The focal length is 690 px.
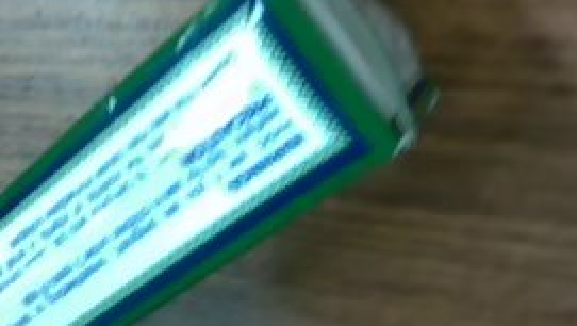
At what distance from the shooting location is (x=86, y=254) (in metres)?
0.080

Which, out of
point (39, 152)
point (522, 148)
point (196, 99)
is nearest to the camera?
point (196, 99)

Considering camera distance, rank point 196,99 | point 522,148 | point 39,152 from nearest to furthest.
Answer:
point 196,99, point 522,148, point 39,152

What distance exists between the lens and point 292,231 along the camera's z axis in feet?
0.368

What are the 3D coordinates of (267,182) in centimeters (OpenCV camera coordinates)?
(-0.2, 0.2, 7.2)

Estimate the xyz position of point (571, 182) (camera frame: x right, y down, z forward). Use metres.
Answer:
(0.037, 0.003, 0.101)

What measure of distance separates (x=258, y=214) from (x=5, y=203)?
0.033 meters

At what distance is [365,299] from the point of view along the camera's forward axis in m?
0.111

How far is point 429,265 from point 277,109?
48mm

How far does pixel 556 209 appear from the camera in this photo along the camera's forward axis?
4.02 inches

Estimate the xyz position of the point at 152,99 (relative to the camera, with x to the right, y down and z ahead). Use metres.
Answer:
(-0.015, -0.007, 0.074)

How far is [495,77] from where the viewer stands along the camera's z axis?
10.1 cm

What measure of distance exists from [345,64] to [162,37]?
2.01 inches

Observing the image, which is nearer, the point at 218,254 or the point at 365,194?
the point at 218,254

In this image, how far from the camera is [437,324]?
0.109 metres

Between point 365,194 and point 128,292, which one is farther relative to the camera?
point 365,194

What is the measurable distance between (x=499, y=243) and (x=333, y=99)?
47mm

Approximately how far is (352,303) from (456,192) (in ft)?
0.078

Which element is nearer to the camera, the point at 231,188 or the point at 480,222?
the point at 231,188

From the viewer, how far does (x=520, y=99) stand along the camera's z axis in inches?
3.96

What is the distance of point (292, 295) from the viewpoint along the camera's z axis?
11.4cm

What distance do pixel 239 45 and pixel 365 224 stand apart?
0.155 ft

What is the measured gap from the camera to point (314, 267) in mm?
113
